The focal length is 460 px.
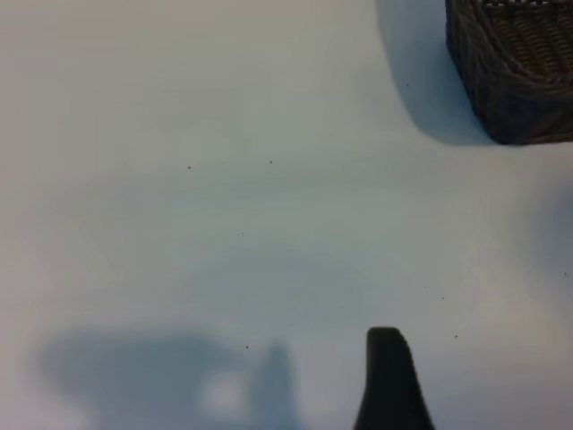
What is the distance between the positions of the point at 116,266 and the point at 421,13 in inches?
13.32

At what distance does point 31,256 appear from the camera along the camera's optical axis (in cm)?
30.3

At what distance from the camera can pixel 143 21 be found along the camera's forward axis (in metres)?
0.417

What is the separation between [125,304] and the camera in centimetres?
28.7

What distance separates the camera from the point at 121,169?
1.106 feet

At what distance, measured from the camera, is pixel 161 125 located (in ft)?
1.172

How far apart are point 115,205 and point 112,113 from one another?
8.5 cm

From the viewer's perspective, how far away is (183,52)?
398mm

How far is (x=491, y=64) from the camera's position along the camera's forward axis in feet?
1.022

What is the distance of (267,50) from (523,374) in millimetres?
307

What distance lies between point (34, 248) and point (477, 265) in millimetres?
290

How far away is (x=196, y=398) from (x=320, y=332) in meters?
0.080

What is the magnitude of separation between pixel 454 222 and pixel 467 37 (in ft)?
0.449

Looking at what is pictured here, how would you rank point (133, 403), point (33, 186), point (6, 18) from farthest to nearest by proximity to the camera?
point (6, 18) → point (33, 186) → point (133, 403)

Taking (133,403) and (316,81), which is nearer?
(133,403)

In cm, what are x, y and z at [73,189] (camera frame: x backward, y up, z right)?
(-32.9, 1.0, -15.4)

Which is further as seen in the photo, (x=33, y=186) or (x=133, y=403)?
(x=33, y=186)

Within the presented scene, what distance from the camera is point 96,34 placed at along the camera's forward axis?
0.408 metres

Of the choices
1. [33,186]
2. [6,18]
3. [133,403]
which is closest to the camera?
[133,403]

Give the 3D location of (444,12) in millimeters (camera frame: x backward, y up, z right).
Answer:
(-425, 174, 139)

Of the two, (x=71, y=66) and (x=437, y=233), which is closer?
(x=437, y=233)

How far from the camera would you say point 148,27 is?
413 millimetres

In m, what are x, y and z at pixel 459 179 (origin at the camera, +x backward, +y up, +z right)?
(-0.334, 0.017, 0.121)
